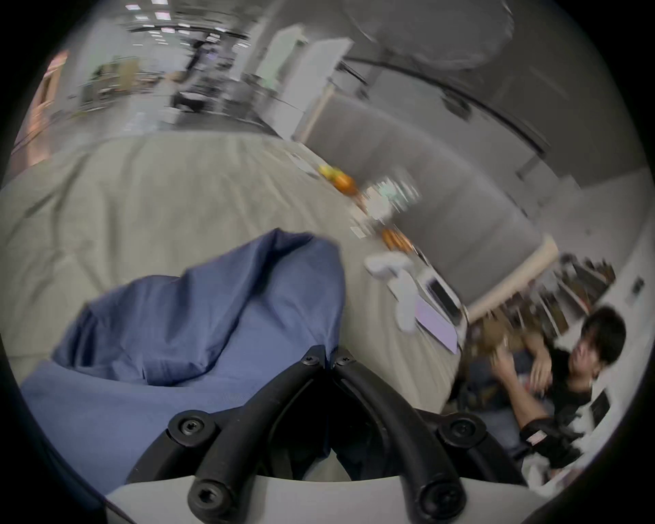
Is point [357, 242] in excess of 40 cm from the lens? (Y/N) Y
Is point [413, 283] in excess of 79 cm from the lens? (Y/N) N
Is point [406, 363] in excess of 70 cm from the lens? (Y/N) N
Is point [449, 391] in excess of 17 cm from the lens? (Y/N) Y
